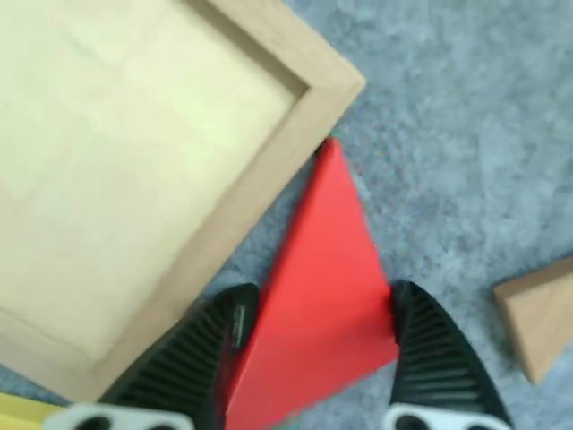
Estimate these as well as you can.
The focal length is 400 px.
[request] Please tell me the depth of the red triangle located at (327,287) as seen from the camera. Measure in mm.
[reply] 107 mm
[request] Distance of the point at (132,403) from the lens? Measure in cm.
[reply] 7.6 cm
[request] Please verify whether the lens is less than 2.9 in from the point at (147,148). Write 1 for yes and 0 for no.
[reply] 0
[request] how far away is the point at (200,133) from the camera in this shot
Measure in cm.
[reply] 10.0 cm
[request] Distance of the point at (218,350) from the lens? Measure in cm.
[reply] 9.2 cm
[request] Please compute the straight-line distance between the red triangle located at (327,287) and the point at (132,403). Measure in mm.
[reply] 52 mm
